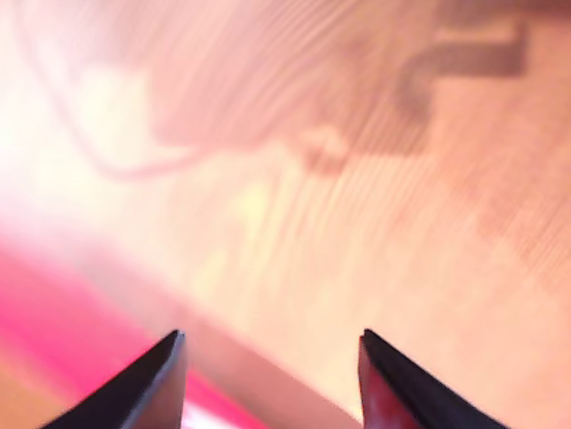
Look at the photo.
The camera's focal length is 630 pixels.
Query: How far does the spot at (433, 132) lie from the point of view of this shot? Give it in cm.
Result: 27.7
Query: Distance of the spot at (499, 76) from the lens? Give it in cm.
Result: 27.4
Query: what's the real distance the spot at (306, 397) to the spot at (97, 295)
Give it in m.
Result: 0.108
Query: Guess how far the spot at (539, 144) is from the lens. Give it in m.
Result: 0.273
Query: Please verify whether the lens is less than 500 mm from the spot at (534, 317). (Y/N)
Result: Y
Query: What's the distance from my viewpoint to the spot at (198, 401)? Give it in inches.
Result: 10.6
